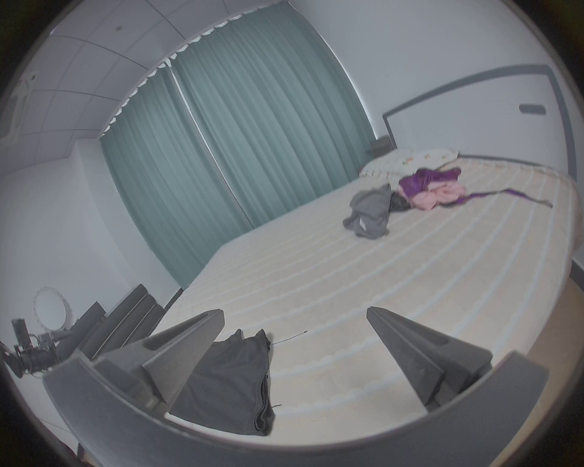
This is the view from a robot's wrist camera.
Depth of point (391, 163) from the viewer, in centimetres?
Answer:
87.7 cm
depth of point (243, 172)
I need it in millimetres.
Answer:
1562 mm
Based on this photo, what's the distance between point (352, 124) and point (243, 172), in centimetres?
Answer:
127.3 cm
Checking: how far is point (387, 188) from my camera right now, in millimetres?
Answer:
596 mm
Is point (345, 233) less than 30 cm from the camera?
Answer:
Nope
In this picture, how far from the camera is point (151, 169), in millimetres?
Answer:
1476 mm
